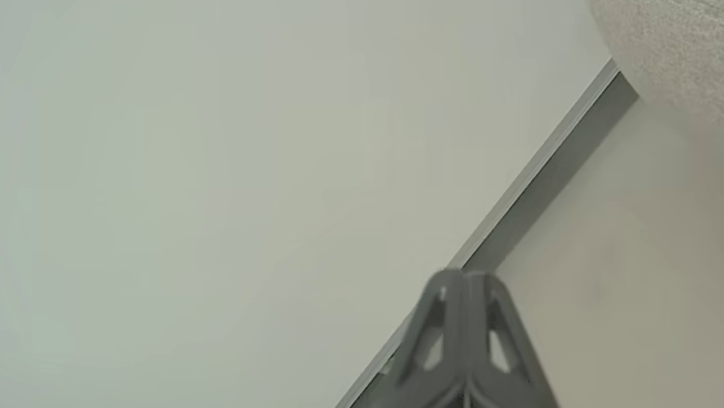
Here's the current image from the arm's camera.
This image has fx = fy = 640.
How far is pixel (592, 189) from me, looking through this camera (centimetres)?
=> 74cm
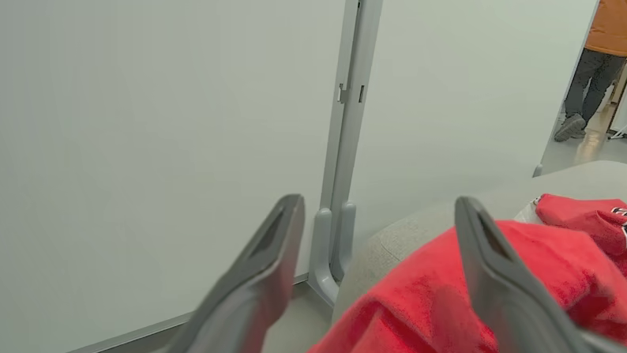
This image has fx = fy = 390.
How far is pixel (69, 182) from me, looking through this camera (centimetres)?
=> 54cm
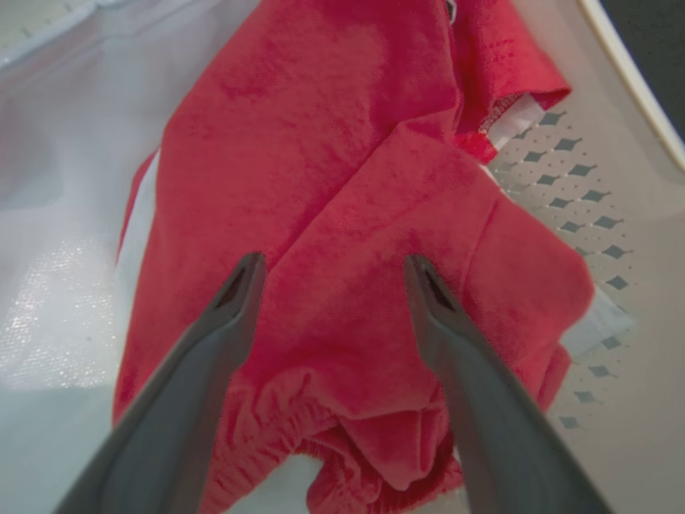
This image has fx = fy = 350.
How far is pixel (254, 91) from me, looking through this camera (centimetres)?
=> 12cm
